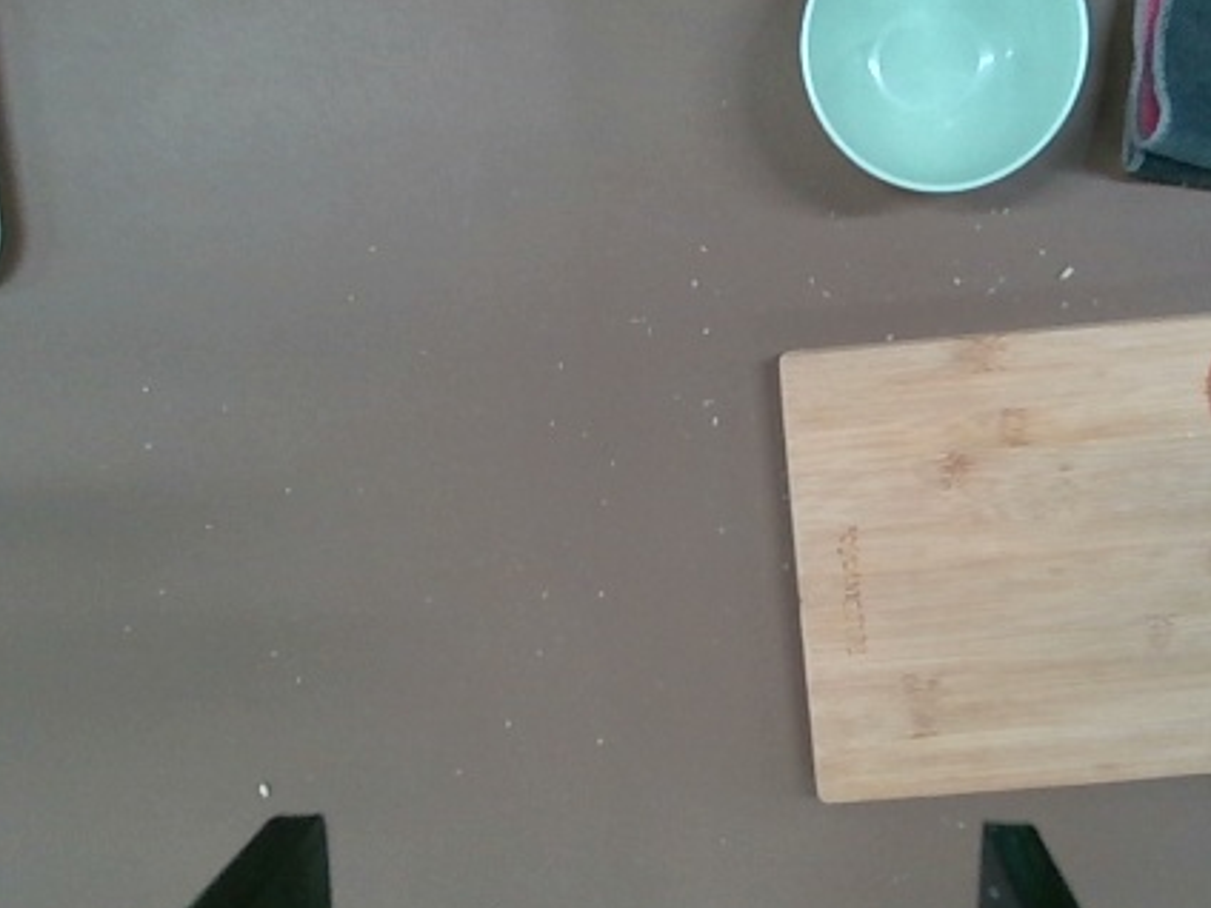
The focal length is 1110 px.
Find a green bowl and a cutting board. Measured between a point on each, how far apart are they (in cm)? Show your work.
Green bowl: pixel (943, 27), depth ~ 49.3 cm
Cutting board: pixel (1026, 506), depth ~ 54.1 cm
Difference in the image plane ~ 22.3 cm
Depth difference = 54.1 - 49.3 = 4.8 cm
Total distance = sqrt(difference in the image plane**2 + depth difference**2) = sqrt(22.3**2 + 4.8**2) = 22.8 cm
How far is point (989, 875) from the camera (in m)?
0.140
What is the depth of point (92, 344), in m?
0.550
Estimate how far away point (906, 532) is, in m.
0.545
